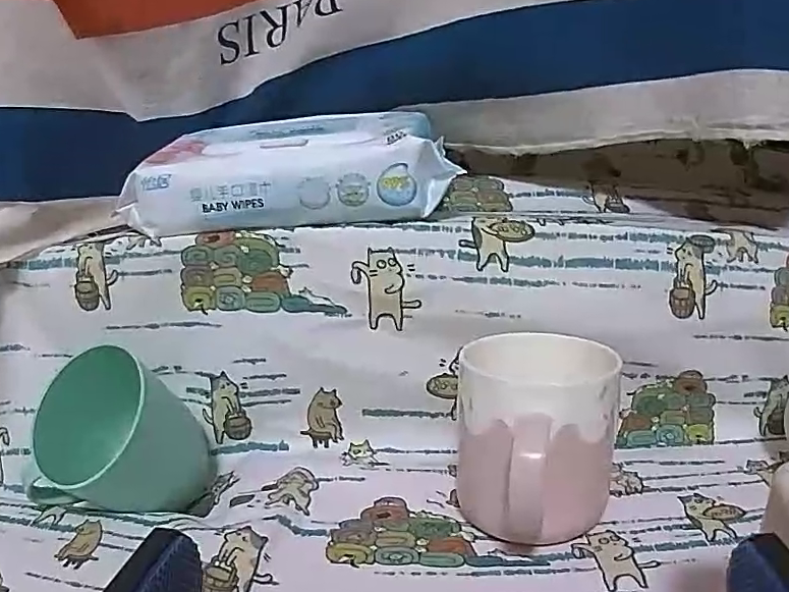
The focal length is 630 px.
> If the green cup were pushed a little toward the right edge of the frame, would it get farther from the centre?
no
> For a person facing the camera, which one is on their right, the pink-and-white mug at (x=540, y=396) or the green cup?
the green cup
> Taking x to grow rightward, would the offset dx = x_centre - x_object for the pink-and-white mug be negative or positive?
negative
